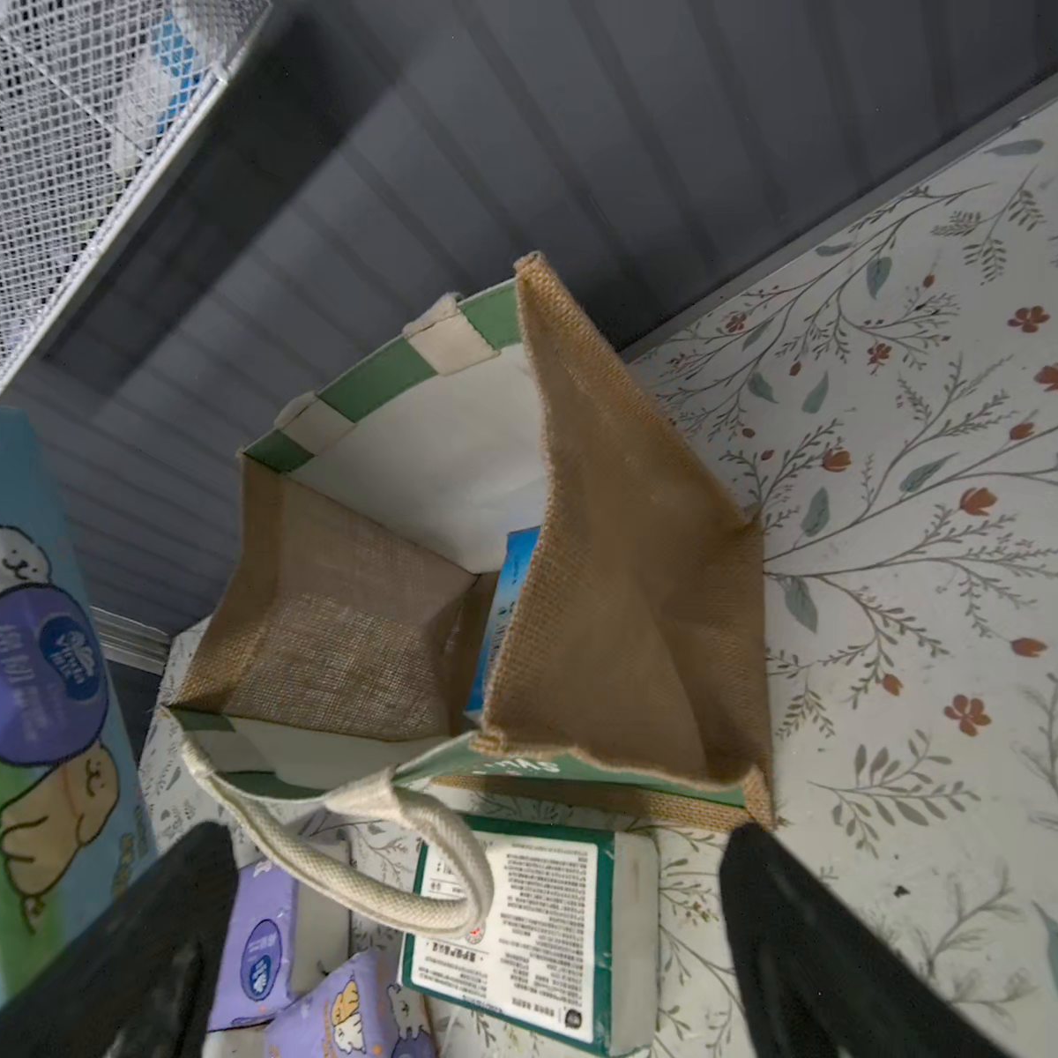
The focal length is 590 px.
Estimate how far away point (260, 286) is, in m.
0.491
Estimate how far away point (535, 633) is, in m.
0.189
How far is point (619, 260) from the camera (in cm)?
47.7
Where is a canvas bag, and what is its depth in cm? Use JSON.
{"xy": [494, 428], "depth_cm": 33.5}
